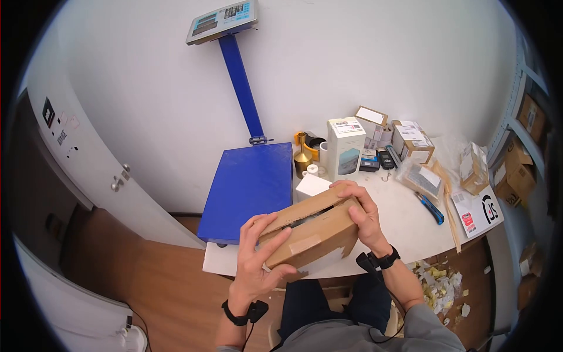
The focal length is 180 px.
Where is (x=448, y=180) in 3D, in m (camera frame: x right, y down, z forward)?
(0.689, 0.023, 0.511)

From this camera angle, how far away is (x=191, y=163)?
3.974ft

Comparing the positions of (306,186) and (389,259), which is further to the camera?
(306,186)

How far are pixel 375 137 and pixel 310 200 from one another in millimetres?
481

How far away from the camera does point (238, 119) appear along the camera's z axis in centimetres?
93.4

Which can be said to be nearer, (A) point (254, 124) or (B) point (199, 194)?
(A) point (254, 124)

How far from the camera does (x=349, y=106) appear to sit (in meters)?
0.729

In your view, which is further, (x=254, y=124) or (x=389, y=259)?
(x=254, y=124)

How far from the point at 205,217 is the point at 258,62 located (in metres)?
0.567

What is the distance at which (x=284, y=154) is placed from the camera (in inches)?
26.45

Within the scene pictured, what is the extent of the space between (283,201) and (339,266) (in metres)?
0.266

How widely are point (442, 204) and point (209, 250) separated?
2.849 feet

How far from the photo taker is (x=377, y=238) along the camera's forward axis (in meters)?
0.305

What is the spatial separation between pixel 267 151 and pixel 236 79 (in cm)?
30.3

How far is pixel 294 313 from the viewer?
56.6 cm

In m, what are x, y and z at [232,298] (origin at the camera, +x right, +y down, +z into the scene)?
(-0.103, 0.252, 0.294)

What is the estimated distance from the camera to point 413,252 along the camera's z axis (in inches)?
17.04

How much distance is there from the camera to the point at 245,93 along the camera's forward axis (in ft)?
2.024

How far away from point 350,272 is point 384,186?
0.353 metres

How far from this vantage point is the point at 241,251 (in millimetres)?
292

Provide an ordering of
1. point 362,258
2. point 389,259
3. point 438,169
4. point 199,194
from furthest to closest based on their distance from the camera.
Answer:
point 199,194 > point 438,169 > point 362,258 > point 389,259

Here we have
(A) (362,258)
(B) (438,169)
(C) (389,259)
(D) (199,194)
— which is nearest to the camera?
(C) (389,259)

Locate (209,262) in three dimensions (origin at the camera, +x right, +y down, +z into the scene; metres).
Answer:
(-0.250, 0.295, 0.523)
